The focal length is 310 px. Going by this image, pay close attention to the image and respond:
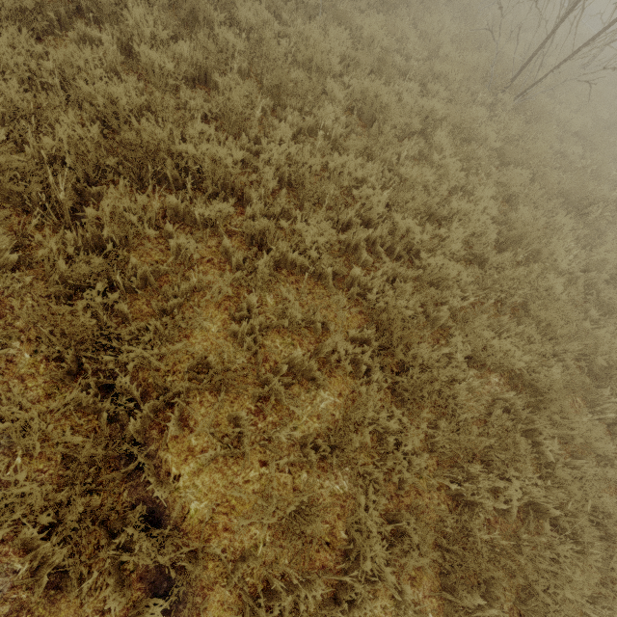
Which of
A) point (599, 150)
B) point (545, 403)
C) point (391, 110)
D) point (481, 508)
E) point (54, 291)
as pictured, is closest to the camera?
point (54, 291)

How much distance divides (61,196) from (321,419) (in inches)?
127

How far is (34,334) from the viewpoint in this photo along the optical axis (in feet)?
8.56

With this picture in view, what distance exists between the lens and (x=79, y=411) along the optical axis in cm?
251

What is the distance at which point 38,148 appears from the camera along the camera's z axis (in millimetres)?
3070

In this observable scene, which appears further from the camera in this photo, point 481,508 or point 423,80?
point 423,80

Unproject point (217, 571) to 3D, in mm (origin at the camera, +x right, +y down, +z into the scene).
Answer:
(-698, 2014, 2365)

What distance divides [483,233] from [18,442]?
611cm

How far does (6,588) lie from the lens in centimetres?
186

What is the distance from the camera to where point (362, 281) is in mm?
3848

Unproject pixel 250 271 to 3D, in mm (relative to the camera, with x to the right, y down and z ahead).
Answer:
(-688, -438, 3641)

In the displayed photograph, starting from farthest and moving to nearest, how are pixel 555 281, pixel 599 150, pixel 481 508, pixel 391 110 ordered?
pixel 599 150 → pixel 391 110 → pixel 555 281 → pixel 481 508

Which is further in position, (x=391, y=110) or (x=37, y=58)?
(x=391, y=110)

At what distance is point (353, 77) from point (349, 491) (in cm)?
676

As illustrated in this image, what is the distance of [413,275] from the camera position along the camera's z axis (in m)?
4.08

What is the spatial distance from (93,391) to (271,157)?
3.16m

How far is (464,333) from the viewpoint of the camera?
154 inches

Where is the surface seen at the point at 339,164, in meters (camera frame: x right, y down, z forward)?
(0.45, -2.07, 4.43)

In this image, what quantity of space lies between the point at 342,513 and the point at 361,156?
15.4 ft

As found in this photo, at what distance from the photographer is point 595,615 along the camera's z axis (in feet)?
9.27

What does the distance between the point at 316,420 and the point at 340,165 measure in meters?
3.47

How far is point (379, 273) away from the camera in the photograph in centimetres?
382

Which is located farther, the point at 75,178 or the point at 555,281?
the point at 555,281
